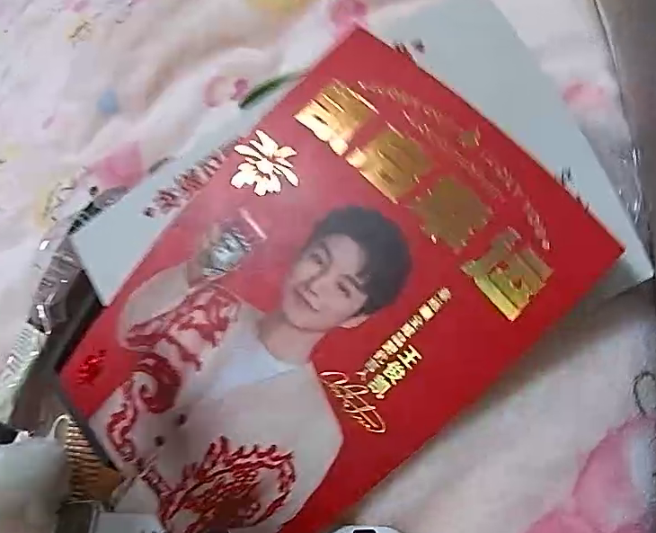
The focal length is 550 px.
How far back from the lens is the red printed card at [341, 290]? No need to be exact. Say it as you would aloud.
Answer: thirteen centimetres
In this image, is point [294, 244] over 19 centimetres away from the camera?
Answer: no
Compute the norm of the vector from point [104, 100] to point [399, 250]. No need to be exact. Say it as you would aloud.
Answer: thirty centimetres
